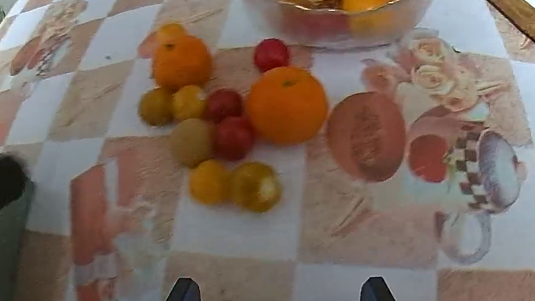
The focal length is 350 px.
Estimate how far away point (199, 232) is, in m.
0.17
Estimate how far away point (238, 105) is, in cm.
17.1
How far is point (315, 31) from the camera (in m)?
0.16
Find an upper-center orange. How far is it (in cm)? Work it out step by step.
Position in the image: (286, 105)
Opposite edges: (251, 124), (324, 88)
Span in the image = sqrt((324 - 251)**2 + (124 - 88)**2) = 81 px
Actual span ~ 3.8 cm
Distance from the camera = focal length * actual span / span in the image = 350 * 3.8 / 81 = 16.4 cm
